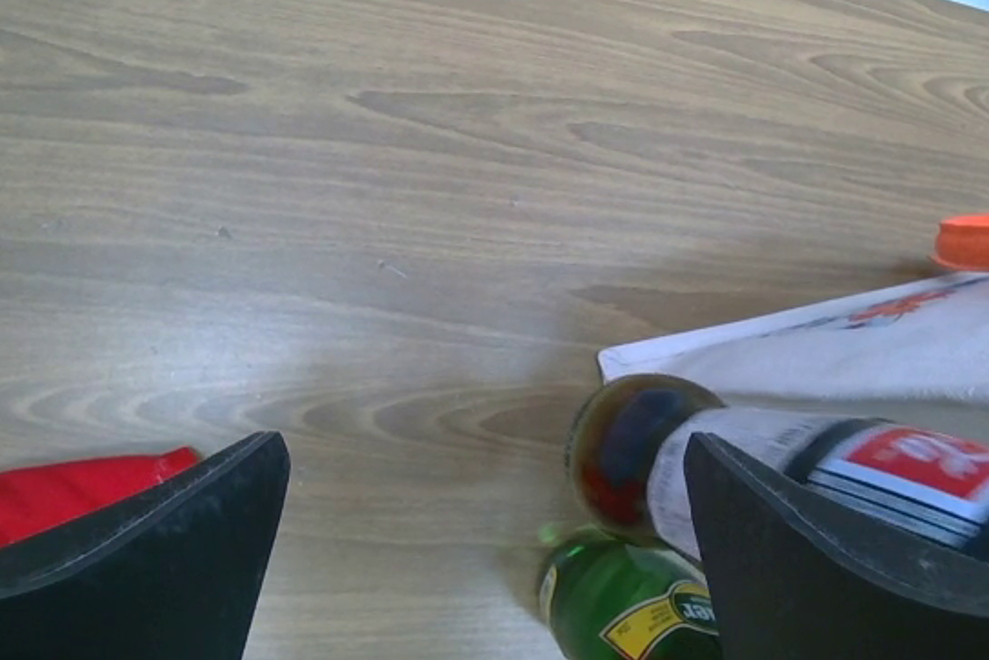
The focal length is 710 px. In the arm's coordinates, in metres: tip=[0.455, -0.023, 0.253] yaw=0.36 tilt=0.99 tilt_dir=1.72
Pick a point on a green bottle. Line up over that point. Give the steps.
Green bottle: at (628, 613)
Spot straight below the gripper: (371, 430)
Error right in the picture ≈ 0.096 m
Error up in the picture ≈ -0.075 m
Picture right, in the arm's axes = (cos(yaw), sin(yaw)) = (cos(0.36), sin(0.36)) = (0.936, 0.352)
Picture up, in the arm's axes = (-sin(yaw), cos(yaw)) = (-0.352, 0.936)
Move = error right · picture right + error up · picture up = 0.096 · (0.936, 0.352) + (-0.075) · (-0.352, 0.936) = (0.116, -0.036) m
Goal = tip + move = (0.455, -0.023) + (0.116, -0.036) = (0.571, -0.059) m
Distance to move = √(0.116² + (-0.036)²) = 0.121 m
Lined up already (within 0.02 m)? 0.121 ≥ 0.02, so no
